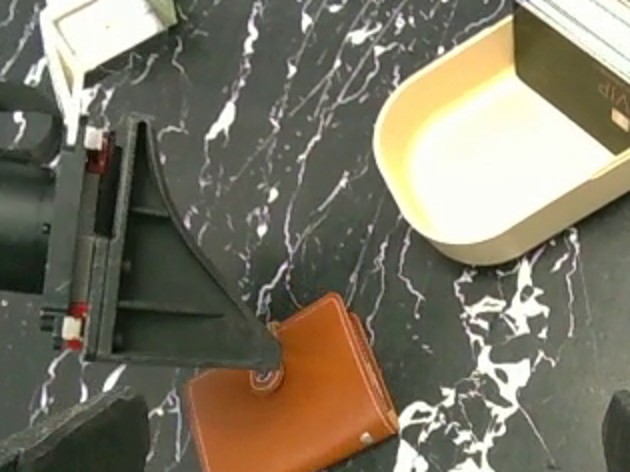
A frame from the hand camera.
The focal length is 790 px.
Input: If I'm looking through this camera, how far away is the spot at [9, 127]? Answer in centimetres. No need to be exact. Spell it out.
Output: Sixty centimetres
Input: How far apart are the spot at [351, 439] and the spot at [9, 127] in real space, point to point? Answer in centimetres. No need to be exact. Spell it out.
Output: Thirty-seven centimetres
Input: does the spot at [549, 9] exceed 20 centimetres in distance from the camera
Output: Yes
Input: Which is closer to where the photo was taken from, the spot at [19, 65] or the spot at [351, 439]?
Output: The spot at [351, 439]
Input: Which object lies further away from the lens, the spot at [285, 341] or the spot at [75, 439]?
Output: The spot at [285, 341]
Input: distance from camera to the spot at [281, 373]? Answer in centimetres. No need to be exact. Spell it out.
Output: Forty-one centimetres
